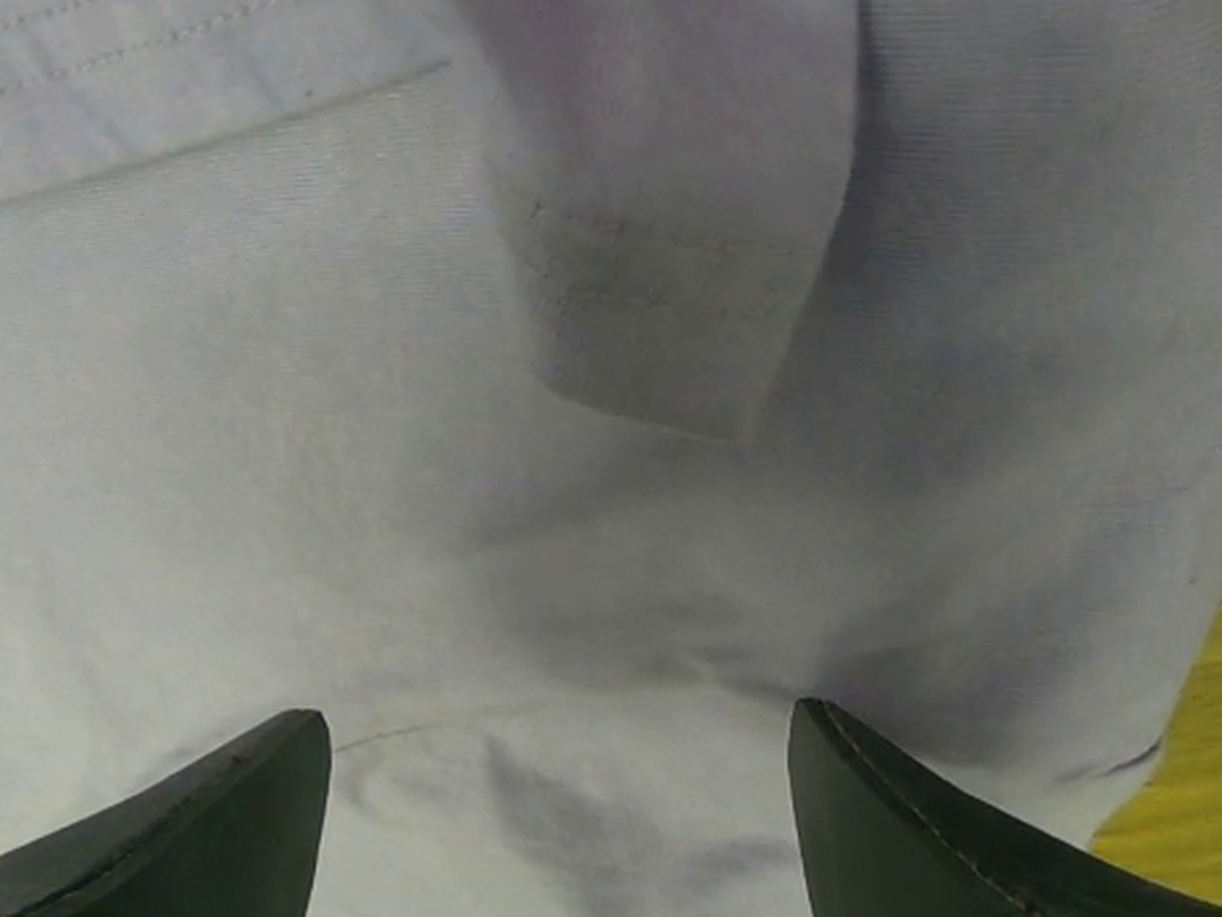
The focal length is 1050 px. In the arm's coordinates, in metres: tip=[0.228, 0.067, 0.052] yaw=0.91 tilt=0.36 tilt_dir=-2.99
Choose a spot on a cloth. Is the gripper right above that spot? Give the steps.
Cloth: at (156, 249)
Going straight down, the gripper lands at: (601, 620)
Gap right in the image ≈ -0.063 m
Gap up in the image ≈ 0.057 m
Image right, in the arm's axes = (cos(yaw), sin(yaw)) = (cos(0.91), sin(0.91)) = (0.614, 0.790)
Image up, in the arm's axes = (-sin(yaw), cos(yaw)) = (-0.790, 0.614)
Move = gap right × image right + gap up × image up = -0.063 × (0.614, 0.790) + 0.057 × (-0.790, 0.614) = (-0.084, -0.015) m
Goal = tip + move = (0.228, 0.067) + (-0.084, -0.015) = (0.144, 0.052) m
Distance to move = √((-0.084)² + (-0.015)²) = 0.085 m
Lined up (within 0.02 m)? 0.085 ≥ 0.02, so no
